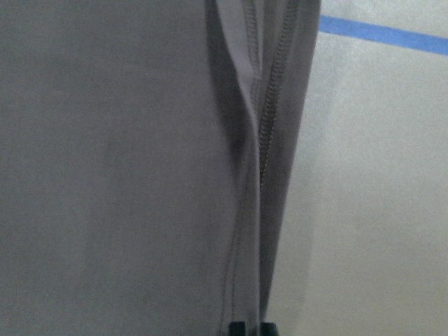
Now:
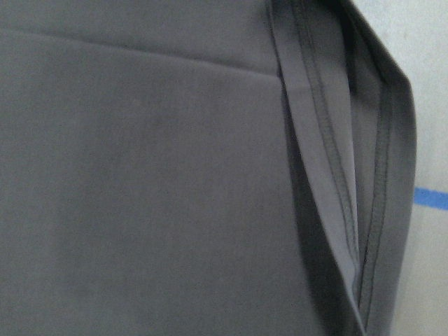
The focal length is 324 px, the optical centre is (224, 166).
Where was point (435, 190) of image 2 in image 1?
[360, 23]
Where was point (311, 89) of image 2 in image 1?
out of view
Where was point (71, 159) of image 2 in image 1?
out of view
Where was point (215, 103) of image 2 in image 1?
out of view
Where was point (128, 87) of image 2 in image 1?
out of view
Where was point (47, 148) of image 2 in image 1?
out of view
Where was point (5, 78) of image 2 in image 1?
out of view
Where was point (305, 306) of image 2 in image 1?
[222, 130]
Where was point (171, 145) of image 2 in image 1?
out of view
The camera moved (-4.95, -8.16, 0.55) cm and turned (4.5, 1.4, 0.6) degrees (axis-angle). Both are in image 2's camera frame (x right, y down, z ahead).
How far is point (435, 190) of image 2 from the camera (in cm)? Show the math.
Same point in image 1: (360, 23)
Lens distortion: small
With the camera's turn undone = (360, 23) rotated by (-4.5, -1.4, -0.6) degrees = (345, 52)
Disparity in y = 52 - 190 = -138 px
Pixels from centre = 52 - 166 = -114 px
Depth = (focal length * move down - pixels from centre * move ahead) / disparity = (324 * (-8.16) - (-114) * 0.55) / (-138) = (-2643.84 - (-62.7)) / (-138) = -2581.14 / (-138) = 18.7 cm
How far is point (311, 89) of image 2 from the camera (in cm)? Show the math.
Same point in image 1: out of view, so can't triangulate
Depth ≈ 19.6 cm
